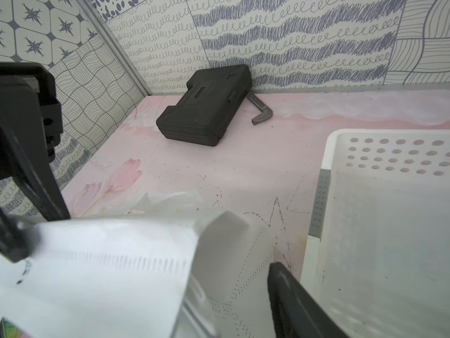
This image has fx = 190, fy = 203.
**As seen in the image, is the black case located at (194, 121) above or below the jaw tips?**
above

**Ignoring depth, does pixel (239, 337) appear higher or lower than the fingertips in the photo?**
lower

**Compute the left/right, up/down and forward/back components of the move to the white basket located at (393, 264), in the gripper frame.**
right by 21.2 centimeters, down by 10.6 centimeters and forward by 8.7 centimeters

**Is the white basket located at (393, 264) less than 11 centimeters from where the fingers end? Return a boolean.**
false

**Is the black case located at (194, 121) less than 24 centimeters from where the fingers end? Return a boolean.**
false

